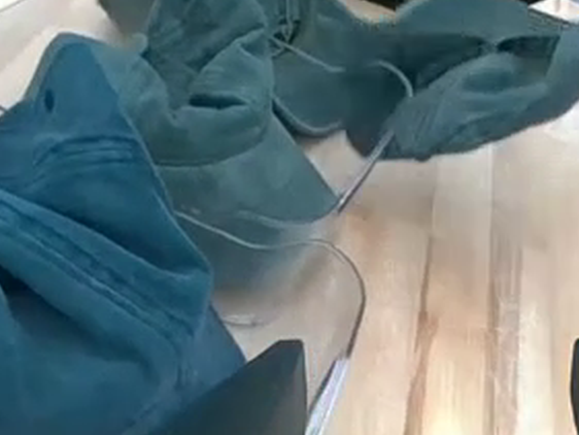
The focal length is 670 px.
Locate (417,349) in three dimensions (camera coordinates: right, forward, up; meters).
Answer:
(0.080, 0.407, -0.082)

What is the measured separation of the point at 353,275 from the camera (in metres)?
0.438

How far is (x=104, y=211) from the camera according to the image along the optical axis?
26.6cm

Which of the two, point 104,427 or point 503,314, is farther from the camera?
point 503,314

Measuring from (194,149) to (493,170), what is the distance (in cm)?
27.9

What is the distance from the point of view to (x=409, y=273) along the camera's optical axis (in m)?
0.449

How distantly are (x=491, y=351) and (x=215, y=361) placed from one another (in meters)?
0.204

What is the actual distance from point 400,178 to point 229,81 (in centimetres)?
19.1

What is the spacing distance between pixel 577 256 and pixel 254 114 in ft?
0.930

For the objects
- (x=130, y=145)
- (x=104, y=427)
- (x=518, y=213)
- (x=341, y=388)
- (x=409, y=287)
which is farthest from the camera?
(x=518, y=213)

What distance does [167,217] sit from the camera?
0.917 feet

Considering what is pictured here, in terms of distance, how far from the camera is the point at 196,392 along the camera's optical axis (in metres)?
0.279

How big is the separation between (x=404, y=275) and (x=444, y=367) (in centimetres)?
7.2

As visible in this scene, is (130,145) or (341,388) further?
(341,388)

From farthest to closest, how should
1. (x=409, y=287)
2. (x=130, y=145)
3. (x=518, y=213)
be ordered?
(x=518, y=213)
(x=409, y=287)
(x=130, y=145)

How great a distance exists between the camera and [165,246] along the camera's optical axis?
27.3 centimetres

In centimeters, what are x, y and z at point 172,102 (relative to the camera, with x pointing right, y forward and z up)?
(-6.1, 36.4, 6.1)

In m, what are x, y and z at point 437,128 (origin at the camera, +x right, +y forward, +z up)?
(0.092, 0.406, 0.054)

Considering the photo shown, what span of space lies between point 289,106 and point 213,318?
0.249m

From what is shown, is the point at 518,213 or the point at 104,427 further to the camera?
the point at 518,213

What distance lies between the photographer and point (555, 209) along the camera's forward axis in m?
0.528

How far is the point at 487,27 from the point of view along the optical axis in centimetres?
43.0

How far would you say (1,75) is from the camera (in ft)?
1.630
